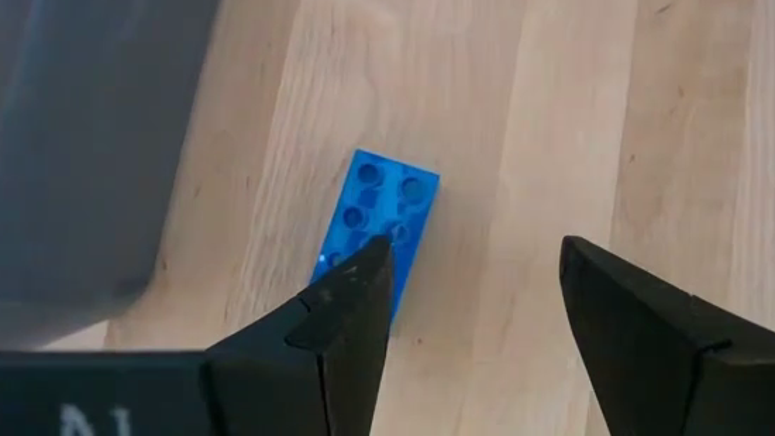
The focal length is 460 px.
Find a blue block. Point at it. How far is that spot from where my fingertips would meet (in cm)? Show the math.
Where the fingertips would meet: pixel (477, 266), depth ≈ 11.0 cm
Blue block: pixel (378, 222), depth ≈ 15.7 cm
Forward = object depth - fingertip depth = 15.7 - 11.0 = 4.7 cm
Right of the fingertips ≈ -3.0 cm
Down from the fingertips ≈ -0.7 cm
Distance = sqrt(forward^2 + right^2 + down^2) = sqrt(4.7^2 + (-3.0)^2 + (-0.7)^2) = 5.6 cm
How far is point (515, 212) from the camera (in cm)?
17.7
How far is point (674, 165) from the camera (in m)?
0.18
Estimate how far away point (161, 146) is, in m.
0.17
